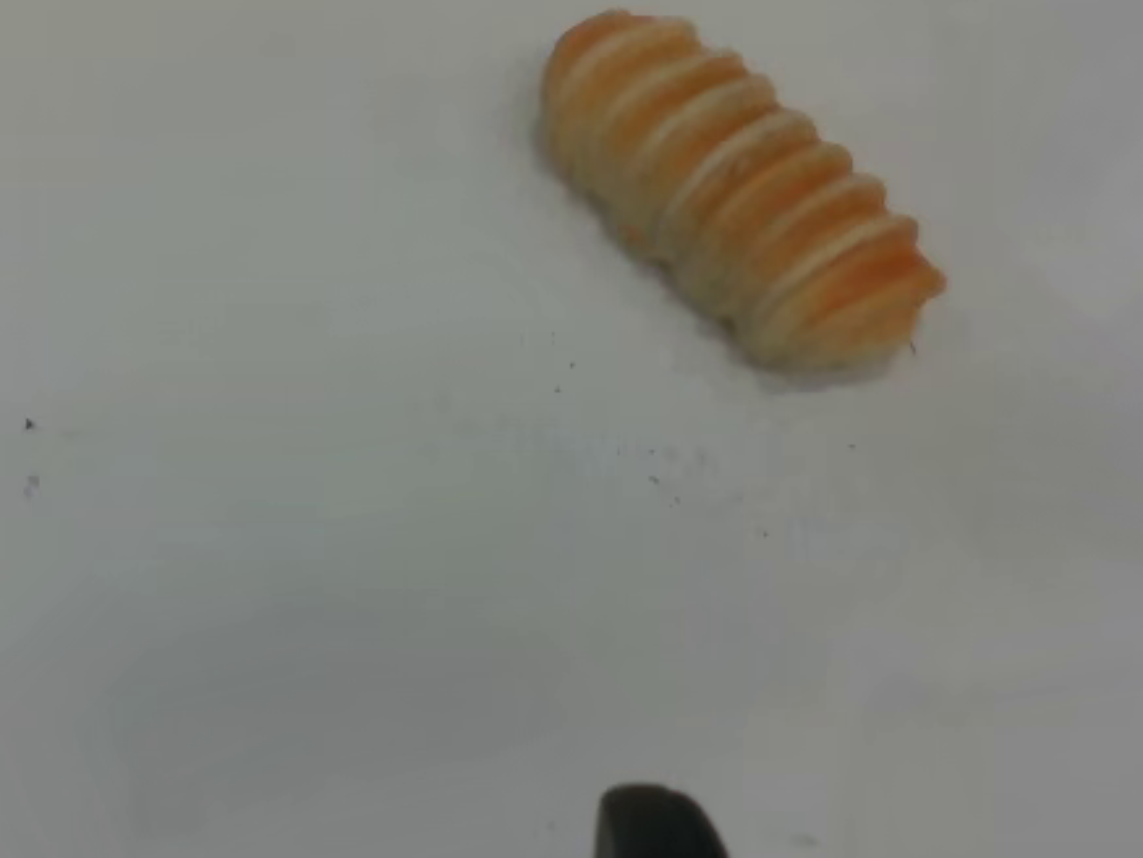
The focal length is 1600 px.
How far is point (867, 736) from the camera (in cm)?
43.7
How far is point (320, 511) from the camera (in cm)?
47.9
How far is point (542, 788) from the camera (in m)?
0.436
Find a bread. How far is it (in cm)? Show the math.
Location: (741, 194)
Edges: (560, 42), (901, 348)
Apparent size = sqrt((901 - 560)**2 + (348 - 42)**2) = 458 px
Physical size ~ 14.6 cm
Depth = focal length * physical size / apparent size = 1600 * 14.6 / 458 = 51.0 cm
